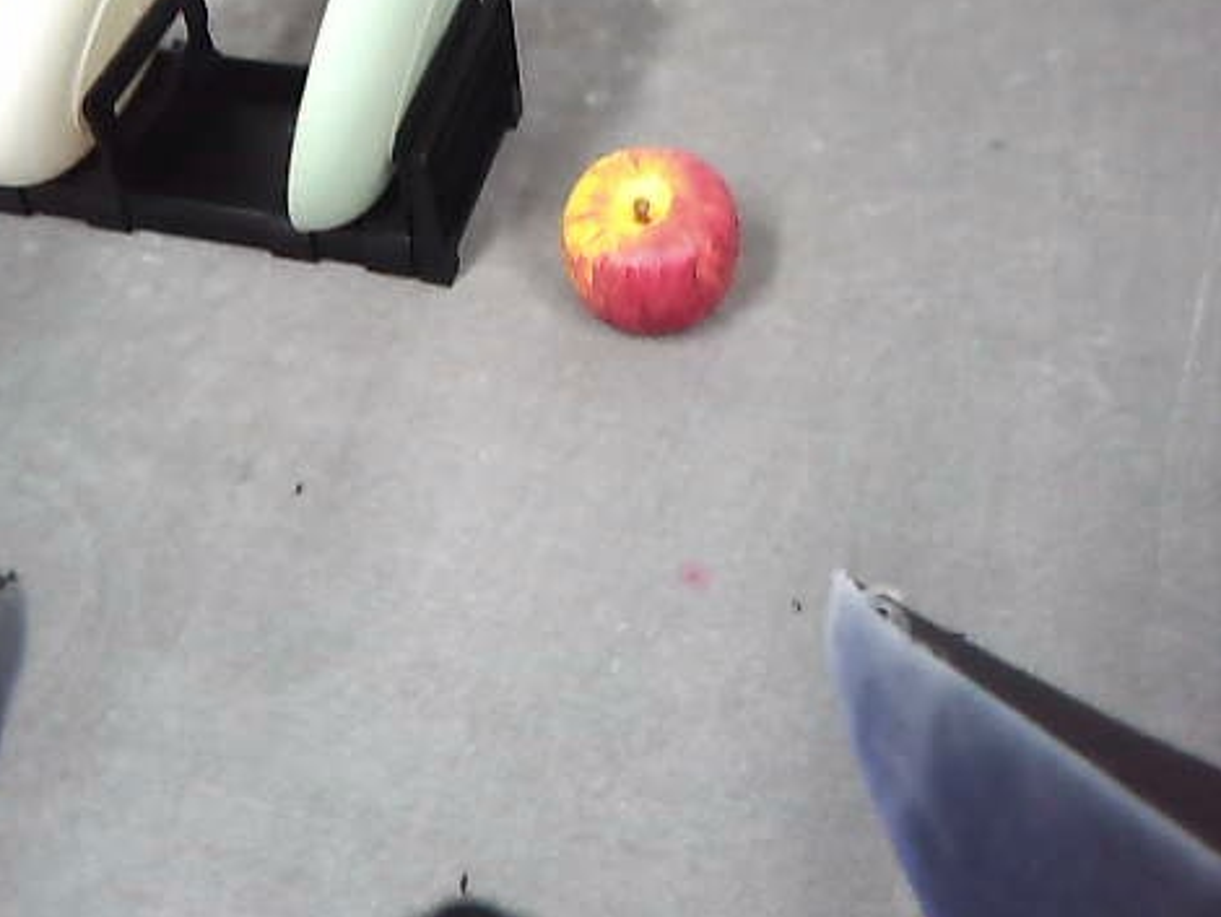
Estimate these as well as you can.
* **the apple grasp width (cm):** 7
